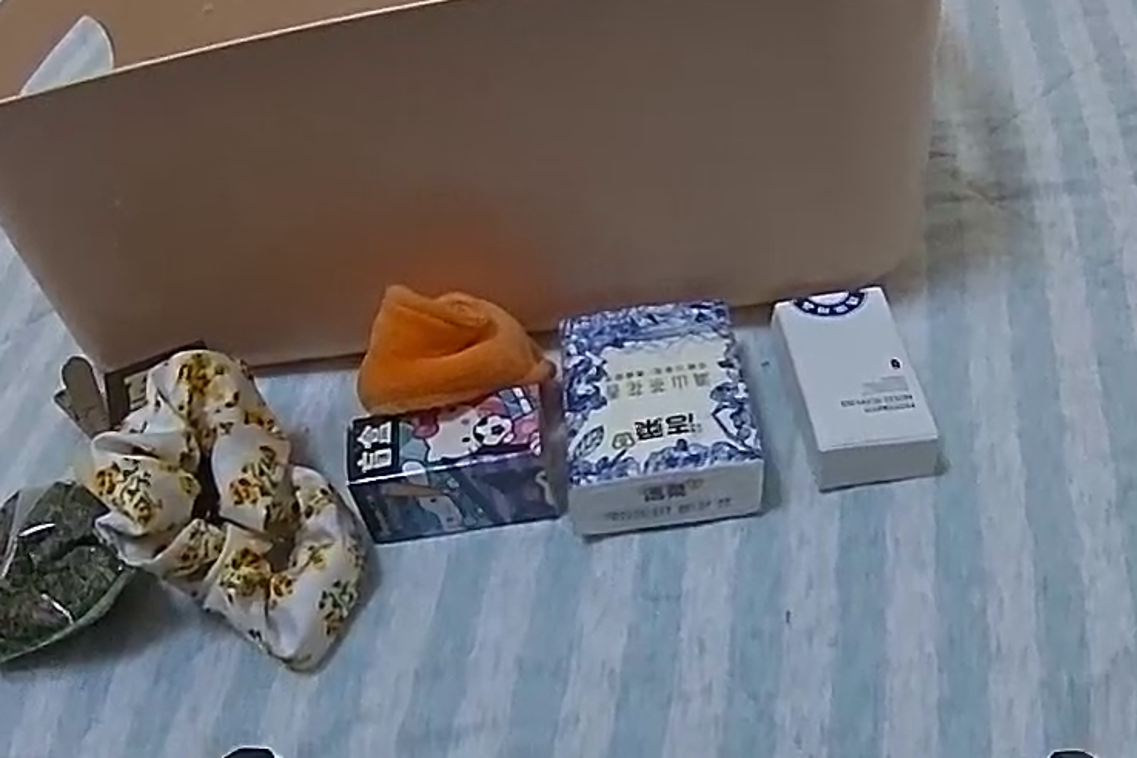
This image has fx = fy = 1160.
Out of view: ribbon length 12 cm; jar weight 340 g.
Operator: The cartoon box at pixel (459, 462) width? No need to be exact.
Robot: 3 cm
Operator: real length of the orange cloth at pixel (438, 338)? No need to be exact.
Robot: 5 cm
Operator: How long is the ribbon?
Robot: 12 cm
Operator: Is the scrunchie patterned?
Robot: Yes, it is.
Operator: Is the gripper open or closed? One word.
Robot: Open
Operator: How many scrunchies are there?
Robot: Just one.
